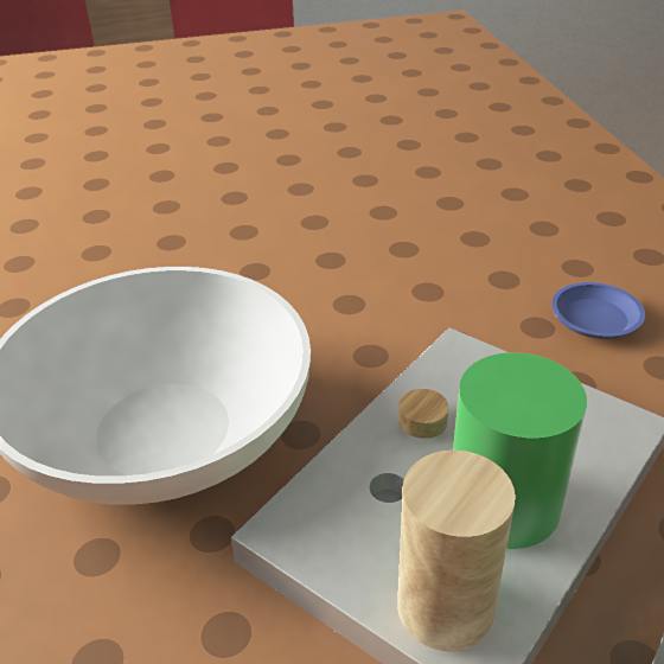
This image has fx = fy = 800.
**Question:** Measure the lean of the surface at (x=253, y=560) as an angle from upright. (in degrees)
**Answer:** 1

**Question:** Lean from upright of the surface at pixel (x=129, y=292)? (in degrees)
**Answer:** 15

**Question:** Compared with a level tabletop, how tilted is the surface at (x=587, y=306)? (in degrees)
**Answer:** 0

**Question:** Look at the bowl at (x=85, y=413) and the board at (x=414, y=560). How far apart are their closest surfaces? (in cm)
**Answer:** 1.7

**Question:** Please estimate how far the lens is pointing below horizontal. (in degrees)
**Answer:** 38

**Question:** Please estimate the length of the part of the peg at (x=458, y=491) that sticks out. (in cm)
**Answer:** 6.7

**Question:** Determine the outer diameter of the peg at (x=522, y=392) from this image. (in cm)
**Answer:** 4.7

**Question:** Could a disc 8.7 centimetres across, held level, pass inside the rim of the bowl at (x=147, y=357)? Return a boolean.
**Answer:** True

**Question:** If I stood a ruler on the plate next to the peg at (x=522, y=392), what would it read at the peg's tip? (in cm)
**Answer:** 6.4

